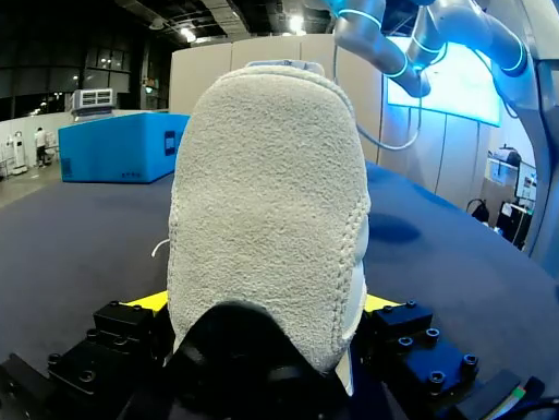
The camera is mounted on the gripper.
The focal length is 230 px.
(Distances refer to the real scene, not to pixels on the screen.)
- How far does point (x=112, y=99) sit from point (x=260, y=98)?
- 343 centimeters
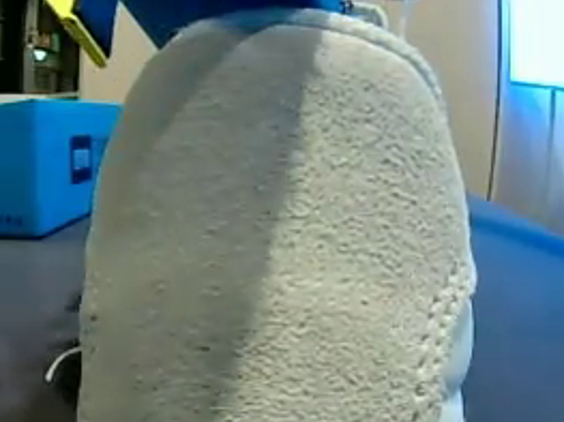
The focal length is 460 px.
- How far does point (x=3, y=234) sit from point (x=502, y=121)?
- 215 centimeters
